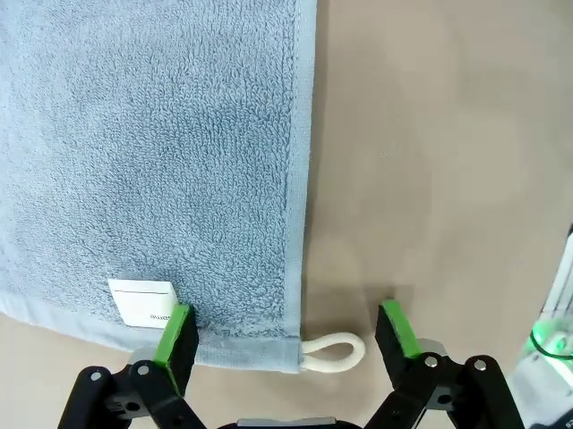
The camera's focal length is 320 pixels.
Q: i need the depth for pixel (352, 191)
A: Approx. 12.4 cm.
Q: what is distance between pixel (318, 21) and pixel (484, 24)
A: Approx. 7.1 cm.
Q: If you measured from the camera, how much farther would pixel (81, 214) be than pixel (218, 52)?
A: Approx. 2.2 cm.
